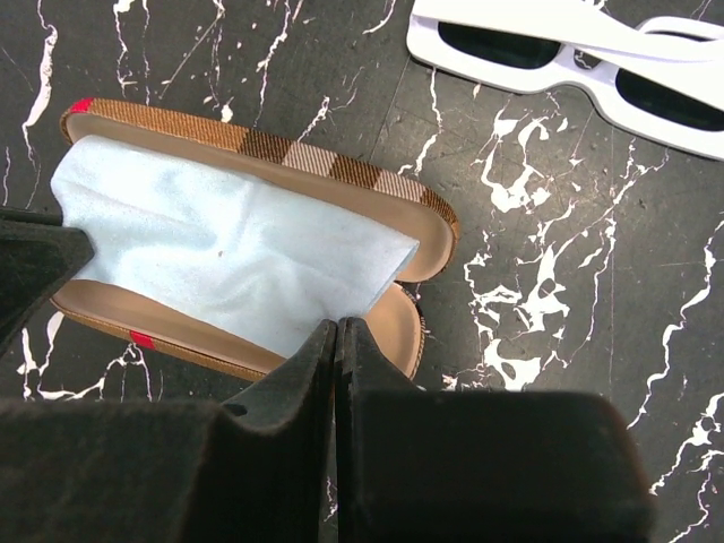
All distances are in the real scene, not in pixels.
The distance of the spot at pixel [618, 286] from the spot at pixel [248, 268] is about 161mm.
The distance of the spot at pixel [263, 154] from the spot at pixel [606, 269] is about 155mm.
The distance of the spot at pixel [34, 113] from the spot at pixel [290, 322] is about 175mm.
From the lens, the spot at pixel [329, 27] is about 191mm away.
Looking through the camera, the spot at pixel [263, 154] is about 152mm away.
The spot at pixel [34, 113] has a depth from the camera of 215mm.
